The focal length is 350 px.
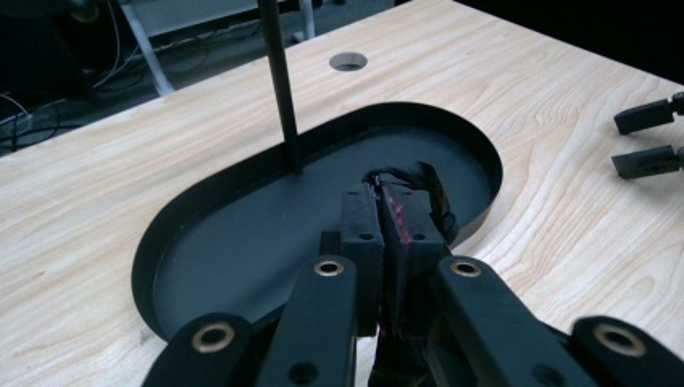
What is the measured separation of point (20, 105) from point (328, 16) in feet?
5.091

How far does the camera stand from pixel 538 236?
273 mm

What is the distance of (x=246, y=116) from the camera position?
38.6 cm

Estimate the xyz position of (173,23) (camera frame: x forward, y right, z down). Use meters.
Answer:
(1.417, -0.689, -0.696)

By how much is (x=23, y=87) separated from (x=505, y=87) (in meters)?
1.790

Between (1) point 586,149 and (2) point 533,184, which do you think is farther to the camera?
(1) point 586,149

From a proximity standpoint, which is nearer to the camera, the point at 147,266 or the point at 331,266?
the point at 331,266

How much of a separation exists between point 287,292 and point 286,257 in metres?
0.029

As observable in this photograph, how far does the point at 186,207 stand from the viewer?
281 mm

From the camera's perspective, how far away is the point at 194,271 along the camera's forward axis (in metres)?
0.262

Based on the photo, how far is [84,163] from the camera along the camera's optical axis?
1.131 feet

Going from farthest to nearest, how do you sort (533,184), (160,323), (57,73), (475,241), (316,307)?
(57,73)
(533,184)
(475,241)
(160,323)
(316,307)

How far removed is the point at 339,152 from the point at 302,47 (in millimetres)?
222

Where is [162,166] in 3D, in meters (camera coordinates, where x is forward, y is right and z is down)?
(0.339, -0.175, -0.026)

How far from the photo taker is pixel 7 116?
4.822 ft

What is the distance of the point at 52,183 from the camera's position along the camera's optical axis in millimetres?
329

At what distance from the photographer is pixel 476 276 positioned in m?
0.068

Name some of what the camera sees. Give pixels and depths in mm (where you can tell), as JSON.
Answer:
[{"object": "small dark cord", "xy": [433, 194]}, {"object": "black tray", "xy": [242, 242], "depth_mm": 277}]
